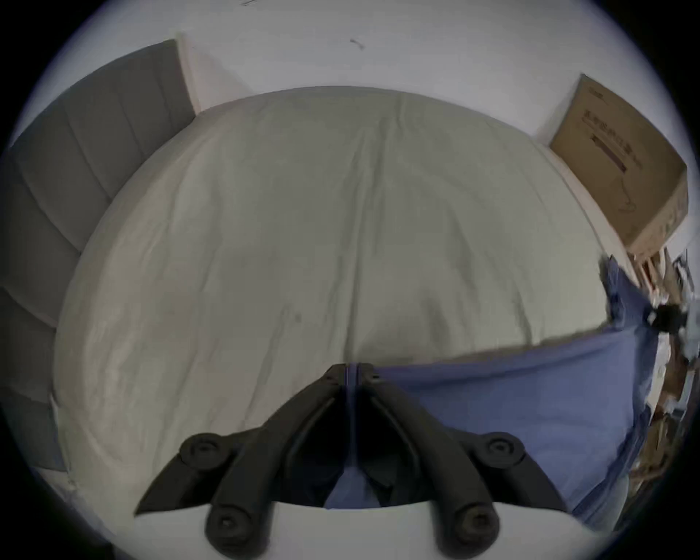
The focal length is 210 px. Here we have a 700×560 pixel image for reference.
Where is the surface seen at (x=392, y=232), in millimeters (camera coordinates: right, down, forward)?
(38, -44, 180)

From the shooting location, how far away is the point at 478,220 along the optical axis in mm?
198

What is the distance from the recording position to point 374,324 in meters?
0.141

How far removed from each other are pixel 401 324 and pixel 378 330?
0.68 inches

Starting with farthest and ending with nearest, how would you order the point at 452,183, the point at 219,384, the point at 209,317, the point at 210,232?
the point at 452,183 → the point at 210,232 → the point at 209,317 → the point at 219,384

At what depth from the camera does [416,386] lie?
0.131 m

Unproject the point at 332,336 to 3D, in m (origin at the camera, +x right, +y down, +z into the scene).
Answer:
(-0.012, 0.037, 0.136)

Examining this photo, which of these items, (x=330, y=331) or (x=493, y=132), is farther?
(x=493, y=132)

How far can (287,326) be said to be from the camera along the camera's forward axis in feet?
0.452

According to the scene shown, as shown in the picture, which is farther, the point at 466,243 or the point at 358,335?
the point at 466,243

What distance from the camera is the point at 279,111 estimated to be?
349mm

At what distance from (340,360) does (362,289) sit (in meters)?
0.054

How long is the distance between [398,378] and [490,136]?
0.613 meters

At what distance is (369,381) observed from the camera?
8.6cm

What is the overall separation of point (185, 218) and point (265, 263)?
0.138 meters

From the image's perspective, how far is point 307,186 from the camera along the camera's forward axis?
0.205 metres

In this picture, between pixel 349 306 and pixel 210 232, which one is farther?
pixel 210 232

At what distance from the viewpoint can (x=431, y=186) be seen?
0.717 feet

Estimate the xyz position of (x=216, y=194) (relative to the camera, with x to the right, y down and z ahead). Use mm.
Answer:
(-160, -104, 202)

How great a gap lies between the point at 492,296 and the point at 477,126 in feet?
1.850

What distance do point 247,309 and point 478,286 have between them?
7.46 inches

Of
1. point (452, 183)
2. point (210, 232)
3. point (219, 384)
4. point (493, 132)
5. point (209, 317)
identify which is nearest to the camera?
point (219, 384)

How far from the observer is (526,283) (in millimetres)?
164
